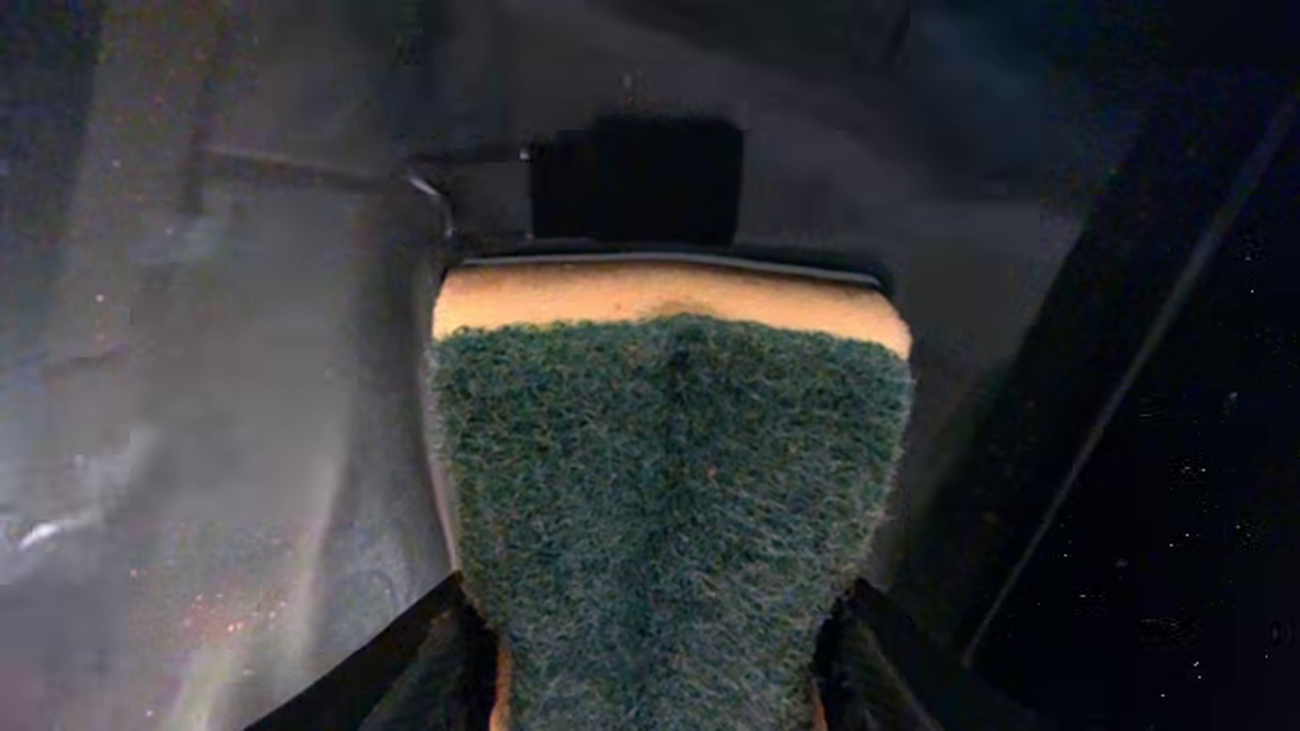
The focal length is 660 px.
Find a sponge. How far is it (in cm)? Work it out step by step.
Position in the image: (675, 396)
Opposite edges: (460, 496), (882, 496)
Apparent size = 882 − 460 = 422 px
True size ≈ 4.9 cm
Depth = focal length × true size / apparent size = 660 × 4.9 / 422 = 7.7 cm
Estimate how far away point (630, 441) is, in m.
0.07
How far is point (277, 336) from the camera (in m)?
0.10
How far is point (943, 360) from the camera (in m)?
0.10
